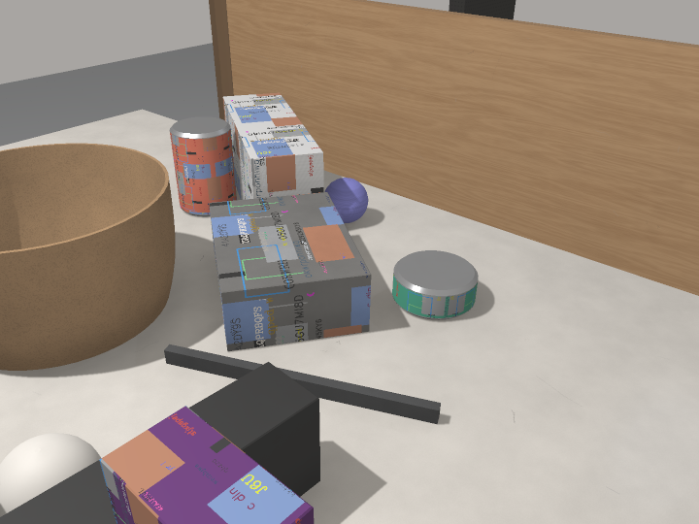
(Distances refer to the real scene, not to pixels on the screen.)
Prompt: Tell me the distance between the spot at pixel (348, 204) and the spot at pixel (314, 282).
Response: 223 millimetres

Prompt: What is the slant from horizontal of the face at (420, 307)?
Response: 90 deg

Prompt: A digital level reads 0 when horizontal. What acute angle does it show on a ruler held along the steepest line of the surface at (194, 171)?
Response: 90 deg

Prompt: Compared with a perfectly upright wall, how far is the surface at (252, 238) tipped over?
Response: 90 deg

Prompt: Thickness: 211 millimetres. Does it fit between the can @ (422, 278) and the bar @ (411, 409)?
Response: Nope

